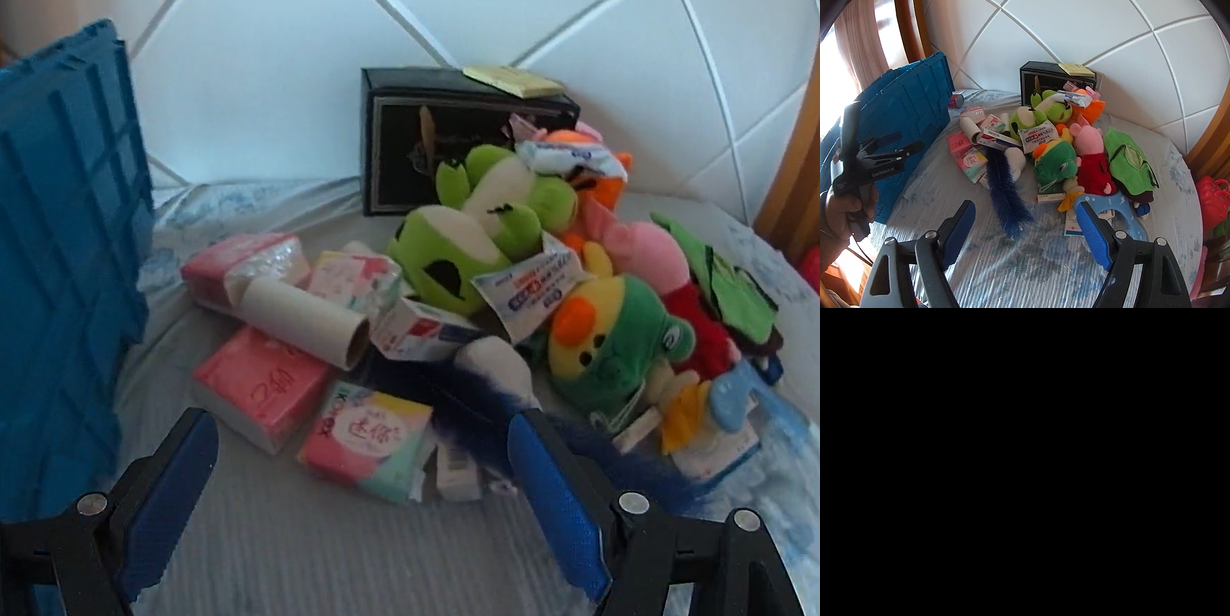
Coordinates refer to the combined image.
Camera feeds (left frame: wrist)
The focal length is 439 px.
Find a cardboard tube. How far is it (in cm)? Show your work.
Pixel: (306, 320)
Endpoints: (289, 344), (311, 294)
Apparent size = sqrt((311 - 289)**2 + (344 - 294)**2) = 55 px
True size ~ 4.4 cm
Distance from the camera = focal length * true size / apparent size = 439 * 4.4 / 55 = 35.1 cm
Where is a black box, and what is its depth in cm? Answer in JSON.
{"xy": [459, 136], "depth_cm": 51.4}
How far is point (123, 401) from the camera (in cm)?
36.9
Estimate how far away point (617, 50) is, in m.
0.54
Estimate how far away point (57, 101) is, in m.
0.19
